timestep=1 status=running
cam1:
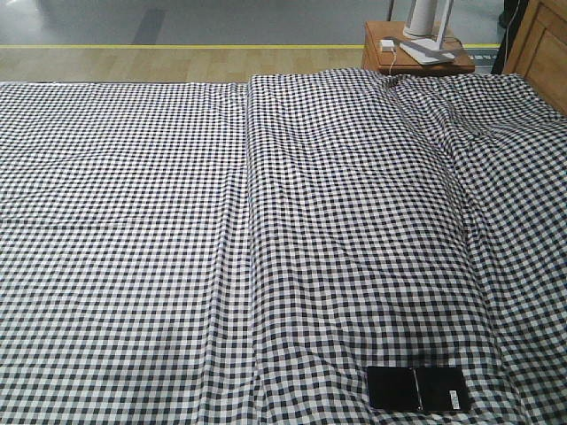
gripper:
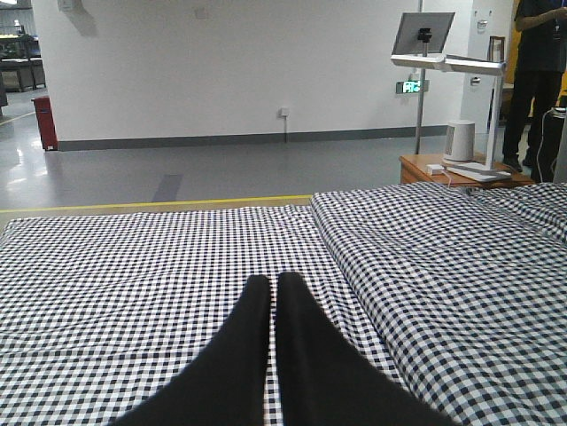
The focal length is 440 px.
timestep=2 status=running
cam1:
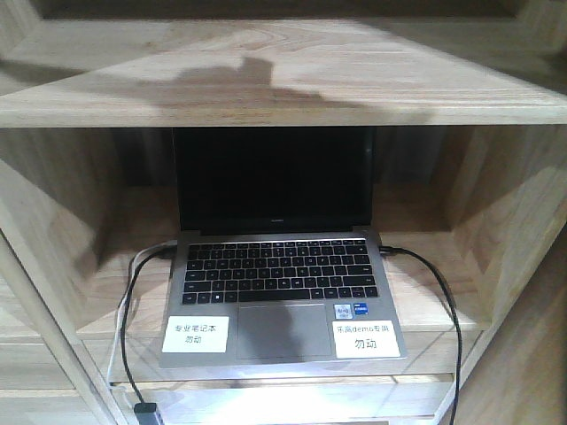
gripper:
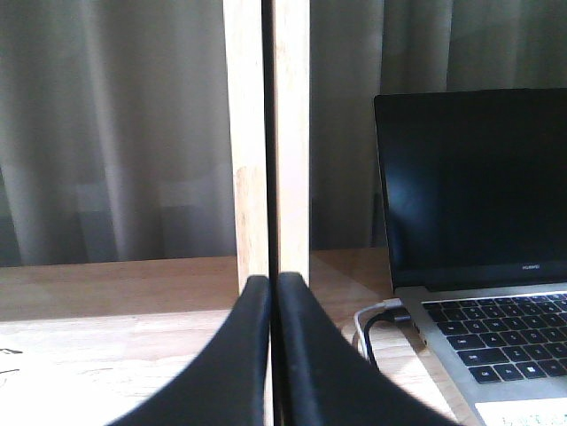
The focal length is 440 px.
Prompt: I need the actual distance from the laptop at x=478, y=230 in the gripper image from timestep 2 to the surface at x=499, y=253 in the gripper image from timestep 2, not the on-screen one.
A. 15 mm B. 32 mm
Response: B

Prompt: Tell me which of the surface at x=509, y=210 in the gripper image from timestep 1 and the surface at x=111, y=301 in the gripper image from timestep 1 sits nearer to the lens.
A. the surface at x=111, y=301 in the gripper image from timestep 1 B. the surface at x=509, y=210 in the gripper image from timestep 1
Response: A

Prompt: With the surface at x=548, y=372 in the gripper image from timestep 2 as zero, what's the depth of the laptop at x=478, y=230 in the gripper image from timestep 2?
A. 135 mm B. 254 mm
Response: A

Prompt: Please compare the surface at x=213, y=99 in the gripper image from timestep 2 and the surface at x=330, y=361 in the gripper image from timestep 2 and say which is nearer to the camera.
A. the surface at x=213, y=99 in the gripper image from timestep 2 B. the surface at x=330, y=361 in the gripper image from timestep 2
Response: B

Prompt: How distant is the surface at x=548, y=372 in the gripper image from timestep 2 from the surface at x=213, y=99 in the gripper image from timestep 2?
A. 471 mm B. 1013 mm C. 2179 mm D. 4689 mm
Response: A

